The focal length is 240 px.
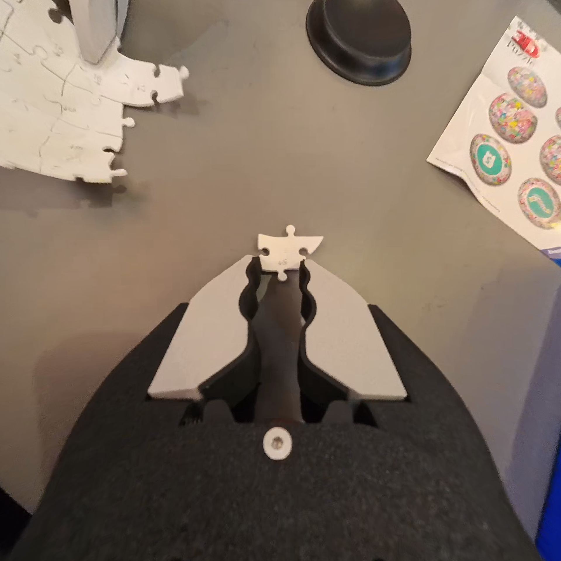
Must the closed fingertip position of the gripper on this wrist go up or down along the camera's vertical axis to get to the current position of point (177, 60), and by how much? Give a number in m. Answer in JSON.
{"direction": "up", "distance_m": 0.139}

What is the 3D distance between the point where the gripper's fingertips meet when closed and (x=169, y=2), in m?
0.20

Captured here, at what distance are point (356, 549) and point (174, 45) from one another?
0.831 ft

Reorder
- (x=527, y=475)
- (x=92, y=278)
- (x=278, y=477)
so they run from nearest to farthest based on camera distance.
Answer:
1. (x=278, y=477)
2. (x=92, y=278)
3. (x=527, y=475)

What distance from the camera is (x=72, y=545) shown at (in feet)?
0.12

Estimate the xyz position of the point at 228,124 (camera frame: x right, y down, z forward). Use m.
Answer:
(-0.035, -0.106, 0.160)

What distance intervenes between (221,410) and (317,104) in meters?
0.21

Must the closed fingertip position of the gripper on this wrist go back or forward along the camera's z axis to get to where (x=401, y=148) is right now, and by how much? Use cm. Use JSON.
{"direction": "forward", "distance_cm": 4.0}

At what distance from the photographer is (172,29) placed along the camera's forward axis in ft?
0.54

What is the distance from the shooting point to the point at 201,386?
2.49 inches

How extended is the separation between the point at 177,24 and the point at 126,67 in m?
0.06

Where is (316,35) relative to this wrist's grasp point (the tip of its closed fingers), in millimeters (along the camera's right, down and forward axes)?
(28, -176, 36)

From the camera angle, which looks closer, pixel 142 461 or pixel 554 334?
pixel 142 461

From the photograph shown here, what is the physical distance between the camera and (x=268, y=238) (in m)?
0.15

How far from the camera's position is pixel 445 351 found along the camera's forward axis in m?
0.16

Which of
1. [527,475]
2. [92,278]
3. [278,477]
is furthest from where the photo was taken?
[527,475]

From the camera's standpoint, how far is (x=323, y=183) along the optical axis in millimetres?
166

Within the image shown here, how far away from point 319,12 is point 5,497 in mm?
348

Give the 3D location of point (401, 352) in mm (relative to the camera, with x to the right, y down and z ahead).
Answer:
(38, 23, 74)

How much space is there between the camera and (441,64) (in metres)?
0.20

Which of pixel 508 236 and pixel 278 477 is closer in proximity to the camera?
pixel 278 477

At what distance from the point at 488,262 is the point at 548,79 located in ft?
0.69

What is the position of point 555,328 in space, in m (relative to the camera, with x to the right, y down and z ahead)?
(0.211, 0.037, 0.181)

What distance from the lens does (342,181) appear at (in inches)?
6.64

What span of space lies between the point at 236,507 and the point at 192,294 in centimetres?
11.1

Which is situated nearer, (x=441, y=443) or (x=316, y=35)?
(x=441, y=443)

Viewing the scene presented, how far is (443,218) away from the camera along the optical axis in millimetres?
179
